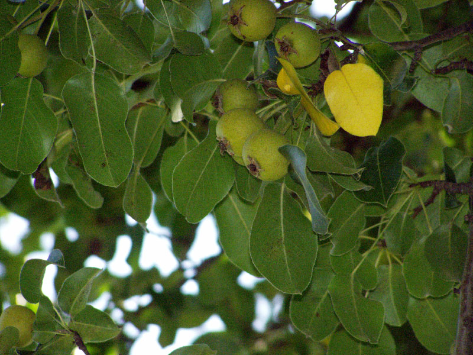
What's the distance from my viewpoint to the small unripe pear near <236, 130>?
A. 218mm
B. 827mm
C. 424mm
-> C
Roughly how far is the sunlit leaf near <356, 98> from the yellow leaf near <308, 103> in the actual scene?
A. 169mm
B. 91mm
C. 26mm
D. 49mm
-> C
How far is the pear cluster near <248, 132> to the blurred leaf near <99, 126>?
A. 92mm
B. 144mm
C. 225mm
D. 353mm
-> A
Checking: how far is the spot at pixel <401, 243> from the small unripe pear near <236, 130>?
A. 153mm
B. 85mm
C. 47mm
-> A
